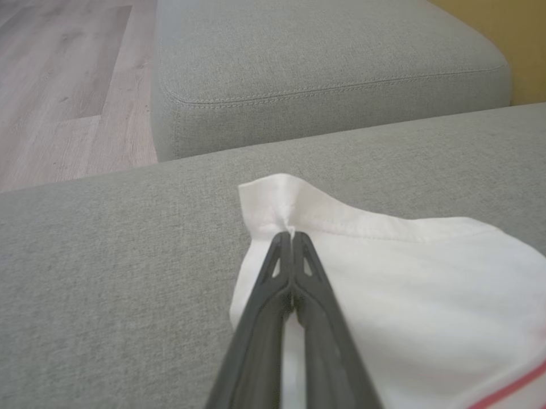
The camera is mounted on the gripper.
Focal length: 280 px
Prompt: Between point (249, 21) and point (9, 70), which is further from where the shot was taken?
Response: point (9, 70)

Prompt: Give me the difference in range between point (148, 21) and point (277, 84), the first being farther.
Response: 45.8 in

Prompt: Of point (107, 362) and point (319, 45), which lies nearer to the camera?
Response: point (107, 362)

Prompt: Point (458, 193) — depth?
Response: 6.6 in

